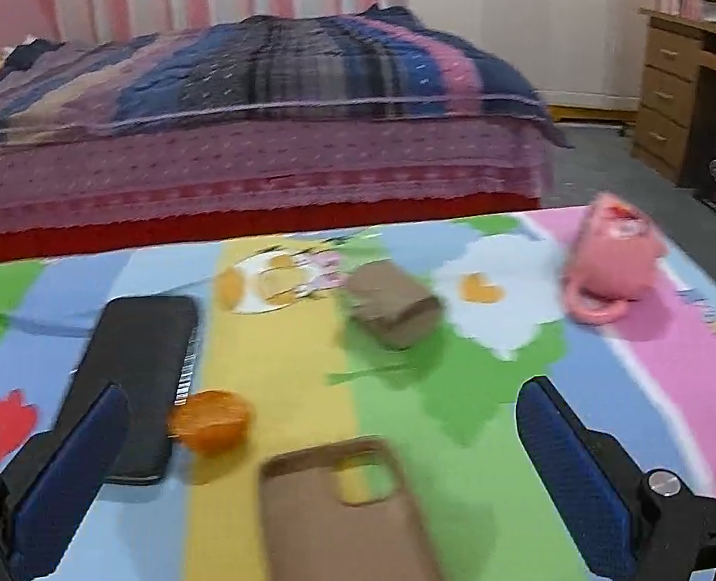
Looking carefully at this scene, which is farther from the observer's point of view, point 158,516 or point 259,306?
point 259,306

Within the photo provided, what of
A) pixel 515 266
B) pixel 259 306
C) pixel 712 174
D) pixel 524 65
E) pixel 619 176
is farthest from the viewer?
pixel 524 65

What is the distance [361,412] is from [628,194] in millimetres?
1812

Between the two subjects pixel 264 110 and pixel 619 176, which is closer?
pixel 264 110

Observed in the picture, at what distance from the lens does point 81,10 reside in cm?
224.8

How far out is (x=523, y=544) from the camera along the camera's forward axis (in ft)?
0.66

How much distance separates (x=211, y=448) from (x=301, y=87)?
2.925 ft

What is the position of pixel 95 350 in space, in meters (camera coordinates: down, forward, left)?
(0.044, 0.289, 0.178)

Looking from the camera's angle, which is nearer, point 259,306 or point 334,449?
point 334,449

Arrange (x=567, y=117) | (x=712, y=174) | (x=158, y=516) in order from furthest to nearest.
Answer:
1. (x=567, y=117)
2. (x=712, y=174)
3. (x=158, y=516)

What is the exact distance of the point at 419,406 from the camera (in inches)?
11.00

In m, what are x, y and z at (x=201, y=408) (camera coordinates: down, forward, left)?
(0.066, 0.246, 0.085)

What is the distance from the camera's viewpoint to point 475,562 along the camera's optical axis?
0.20 metres

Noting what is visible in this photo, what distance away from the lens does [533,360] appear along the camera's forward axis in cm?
30.4

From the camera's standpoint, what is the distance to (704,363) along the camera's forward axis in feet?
0.93

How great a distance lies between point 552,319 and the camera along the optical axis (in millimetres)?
337

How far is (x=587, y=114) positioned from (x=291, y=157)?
2.17 meters

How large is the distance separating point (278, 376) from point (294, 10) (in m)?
2.81

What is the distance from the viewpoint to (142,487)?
0.23 meters

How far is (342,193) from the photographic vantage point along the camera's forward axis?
42.07 inches

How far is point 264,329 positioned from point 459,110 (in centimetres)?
82.2

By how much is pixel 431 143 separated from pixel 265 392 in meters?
0.85

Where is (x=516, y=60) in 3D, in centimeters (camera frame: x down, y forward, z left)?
(-119.6, 221.3, -86.4)
